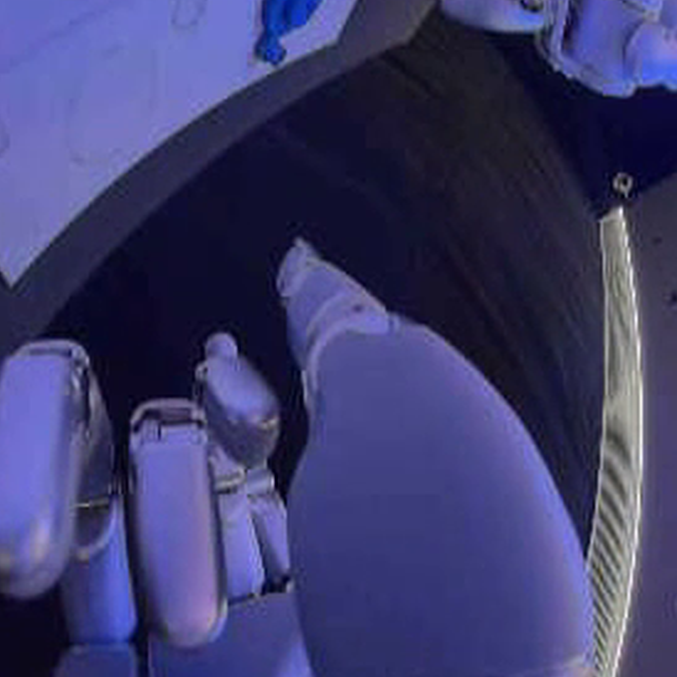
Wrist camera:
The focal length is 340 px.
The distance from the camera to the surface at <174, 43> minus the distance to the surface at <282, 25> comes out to -62 mm.
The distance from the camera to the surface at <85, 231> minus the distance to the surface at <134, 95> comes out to 45 mm.
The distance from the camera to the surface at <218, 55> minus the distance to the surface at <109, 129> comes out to 47 mm.
